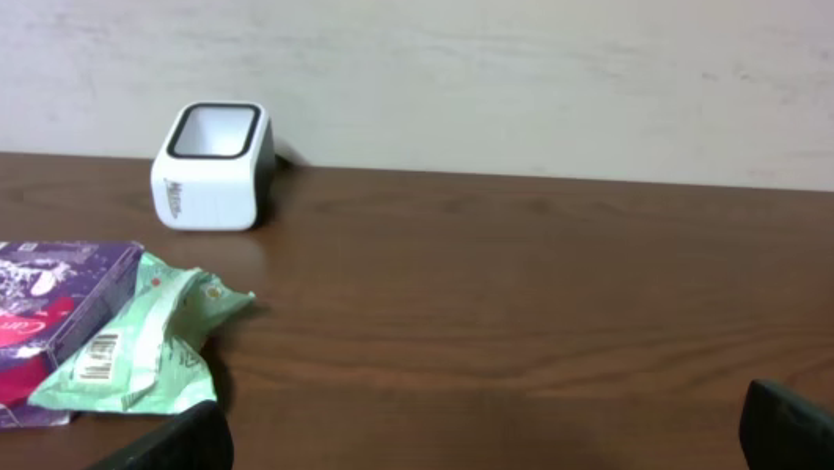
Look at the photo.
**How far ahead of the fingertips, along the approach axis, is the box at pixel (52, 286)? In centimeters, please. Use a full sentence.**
The forward distance from the fingertips along the gripper's pointing direction to the box at pixel (52, 286) is 18.4 cm.

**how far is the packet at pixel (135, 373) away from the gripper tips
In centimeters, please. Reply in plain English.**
Straight-line range from the fingertips to the packet at pixel (135, 373): 25.1 cm.

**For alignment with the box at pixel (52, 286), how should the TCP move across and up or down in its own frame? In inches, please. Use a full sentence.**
The in-plane displacement from the gripper axis to the box at pixel (52, 286) amounts to 9.6 in to the left and 2.7 in down.

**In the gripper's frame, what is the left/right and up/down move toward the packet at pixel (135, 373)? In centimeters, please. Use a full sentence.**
Aligning the claw with the packet at pixel (135, 373) in the gripper frame takes 17.9 cm to the left and 10.0 cm down.

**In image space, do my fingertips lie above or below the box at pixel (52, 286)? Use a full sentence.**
The fingertips appear below the box at pixel (52, 286) in the photo.

